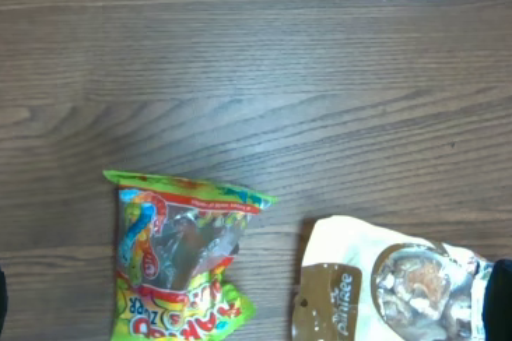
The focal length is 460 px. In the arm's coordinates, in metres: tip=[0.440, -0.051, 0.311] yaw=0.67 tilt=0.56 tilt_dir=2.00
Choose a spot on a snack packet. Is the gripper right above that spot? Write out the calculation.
Snack packet: pixel (185, 215)
Going straight down, the gripper lands at: (186, 192)
Gap right in the image: about -0.001 m
Gap up in the image: about -0.019 m
Image right, in the arm's axes = (cos(yaw), sin(yaw)) = (cos(0.67), sin(0.67)) = (0.784, 0.621)
Image up, in the arm's axes = (-sin(yaw), cos(yaw)) = (-0.621, 0.784)
Move = gap right * image right + gap up * image up = -0.001 * (0.784, 0.621) + (-0.019) * (-0.621, 0.784) = (0.011, -0.016) m
New position = tip + move = (0.440, -0.051) + (0.011, -0.016) = (0.451, -0.067) m
Length of the move = sqrt(0.011^2 + (-0.016)^2) = 0.019 m
Lined up (within 0.02 m)? 0.019 < 0.02, so yes
